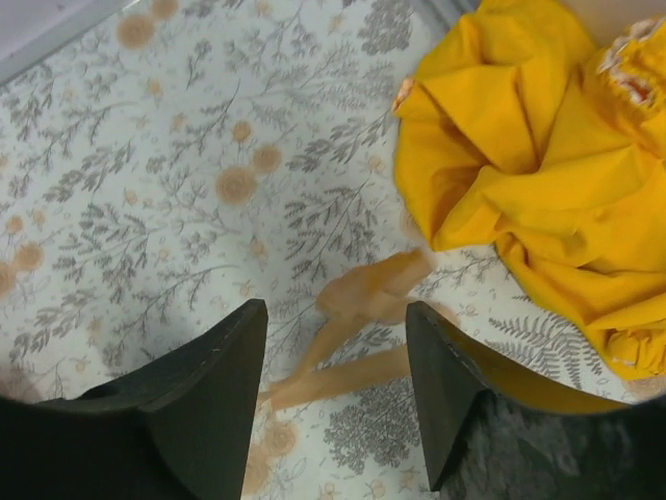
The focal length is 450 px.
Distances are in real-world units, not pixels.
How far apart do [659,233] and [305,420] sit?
0.34m

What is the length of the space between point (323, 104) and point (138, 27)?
0.22 meters

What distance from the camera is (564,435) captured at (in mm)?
47

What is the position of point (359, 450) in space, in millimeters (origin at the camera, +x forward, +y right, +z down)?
(402, 24, 181)

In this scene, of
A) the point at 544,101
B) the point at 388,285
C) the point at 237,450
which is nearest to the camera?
the point at 237,450

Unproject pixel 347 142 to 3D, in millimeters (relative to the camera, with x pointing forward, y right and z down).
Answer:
(437, 14, -104)

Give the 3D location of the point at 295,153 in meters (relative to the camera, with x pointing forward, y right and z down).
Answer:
(0.441, -0.037, -0.094)

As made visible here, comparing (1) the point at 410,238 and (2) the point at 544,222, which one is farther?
(1) the point at 410,238

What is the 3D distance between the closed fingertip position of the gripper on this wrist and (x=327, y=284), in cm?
27.3

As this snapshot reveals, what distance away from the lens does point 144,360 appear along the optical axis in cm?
43.0

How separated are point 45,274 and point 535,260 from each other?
1.524ft

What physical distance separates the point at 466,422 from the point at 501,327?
0.35 metres

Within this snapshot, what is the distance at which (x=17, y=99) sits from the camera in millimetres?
477

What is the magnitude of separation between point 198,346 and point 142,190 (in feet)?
1.28

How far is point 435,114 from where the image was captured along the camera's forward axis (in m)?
0.39

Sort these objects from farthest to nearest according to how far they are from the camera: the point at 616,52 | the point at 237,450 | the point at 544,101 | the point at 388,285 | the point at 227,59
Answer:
1. the point at 227,59
2. the point at 388,285
3. the point at 544,101
4. the point at 616,52
5. the point at 237,450

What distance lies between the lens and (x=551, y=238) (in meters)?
0.36

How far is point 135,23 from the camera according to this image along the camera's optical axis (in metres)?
0.47

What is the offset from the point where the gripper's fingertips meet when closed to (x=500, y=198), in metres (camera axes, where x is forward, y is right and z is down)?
(0.162, 0.115, -0.056)

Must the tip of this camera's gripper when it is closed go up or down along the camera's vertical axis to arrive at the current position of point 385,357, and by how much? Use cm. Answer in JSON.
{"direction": "down", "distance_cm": 7.8}

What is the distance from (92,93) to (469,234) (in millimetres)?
406

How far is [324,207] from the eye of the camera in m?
0.43

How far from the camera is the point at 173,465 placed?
68mm

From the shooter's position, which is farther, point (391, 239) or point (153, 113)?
point (153, 113)

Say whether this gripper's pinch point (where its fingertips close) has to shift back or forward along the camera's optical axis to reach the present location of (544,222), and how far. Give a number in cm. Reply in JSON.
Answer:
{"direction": "forward", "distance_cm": 17.2}

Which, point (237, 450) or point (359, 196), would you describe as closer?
point (237, 450)

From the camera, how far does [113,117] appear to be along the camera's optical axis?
0.46 m
